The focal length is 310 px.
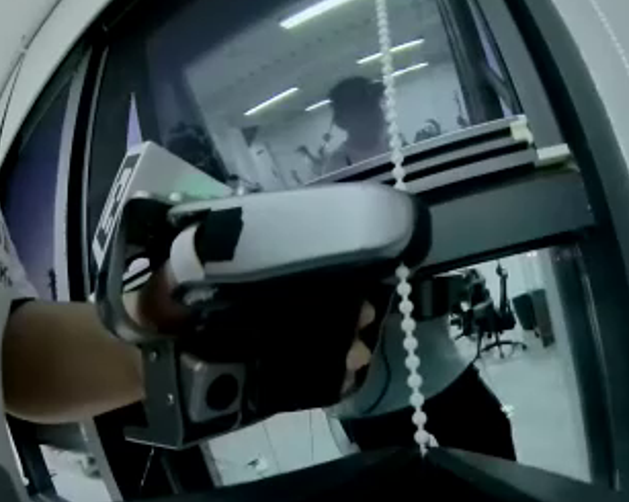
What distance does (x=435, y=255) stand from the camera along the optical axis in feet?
0.99

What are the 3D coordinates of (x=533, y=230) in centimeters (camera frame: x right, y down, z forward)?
(21.2, -2.7, 25.5)

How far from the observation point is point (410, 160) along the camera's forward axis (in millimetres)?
324

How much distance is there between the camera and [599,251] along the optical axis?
225 mm

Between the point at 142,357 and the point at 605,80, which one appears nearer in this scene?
the point at 142,357

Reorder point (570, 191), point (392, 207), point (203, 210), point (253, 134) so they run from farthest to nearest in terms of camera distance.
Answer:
point (253, 134), point (570, 191), point (203, 210), point (392, 207)

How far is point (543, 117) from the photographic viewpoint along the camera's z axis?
24.7 centimetres

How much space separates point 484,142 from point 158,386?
337 mm

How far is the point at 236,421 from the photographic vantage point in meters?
0.15

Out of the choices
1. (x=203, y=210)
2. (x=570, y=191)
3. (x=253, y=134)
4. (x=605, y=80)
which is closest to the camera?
(x=203, y=210)

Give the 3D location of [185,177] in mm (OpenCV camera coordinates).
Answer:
(-67, -38, 167)

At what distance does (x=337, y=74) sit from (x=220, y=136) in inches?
8.00

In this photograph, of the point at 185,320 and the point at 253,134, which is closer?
the point at 185,320

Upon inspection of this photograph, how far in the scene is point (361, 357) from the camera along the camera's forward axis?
0.439ft

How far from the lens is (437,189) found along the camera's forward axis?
0.30 meters

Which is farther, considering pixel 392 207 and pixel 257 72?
pixel 257 72

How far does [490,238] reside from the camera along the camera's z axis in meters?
0.28

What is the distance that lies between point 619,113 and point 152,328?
1.199ft

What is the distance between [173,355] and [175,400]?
0.02 metres

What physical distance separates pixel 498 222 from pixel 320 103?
28.4cm

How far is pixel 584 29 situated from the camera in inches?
7.46

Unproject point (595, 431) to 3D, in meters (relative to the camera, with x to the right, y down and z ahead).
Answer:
(0.399, 0.266, 0.279)

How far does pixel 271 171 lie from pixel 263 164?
19 mm
